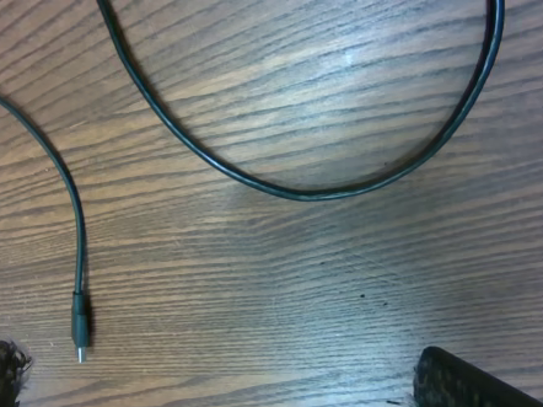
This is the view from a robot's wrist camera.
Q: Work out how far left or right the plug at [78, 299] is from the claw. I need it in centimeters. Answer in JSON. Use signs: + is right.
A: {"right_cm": -9.4}
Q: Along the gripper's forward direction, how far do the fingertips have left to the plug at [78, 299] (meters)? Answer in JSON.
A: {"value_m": 0.137}
